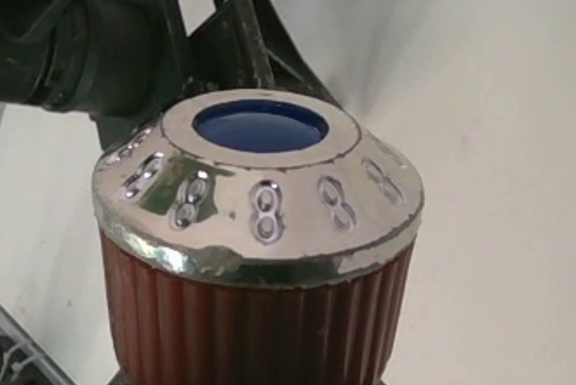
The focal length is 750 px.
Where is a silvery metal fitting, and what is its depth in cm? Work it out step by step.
Pixel: (254, 194)
Endpoints: (93, 189), (421, 189)
Span in the image = 421 − 93 = 328 px
True span ≈ 4.1 cm
Depth = focal length × true span / span in the image = 750 × 4.1 / 328 = 9.4 cm
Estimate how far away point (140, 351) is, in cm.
9.7
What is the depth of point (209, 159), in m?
0.091
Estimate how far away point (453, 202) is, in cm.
35.8
